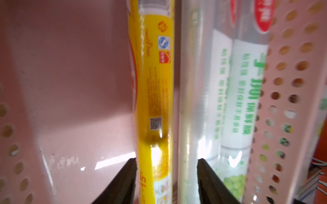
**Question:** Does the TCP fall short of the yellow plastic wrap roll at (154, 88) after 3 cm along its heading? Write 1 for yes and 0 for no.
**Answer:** 0

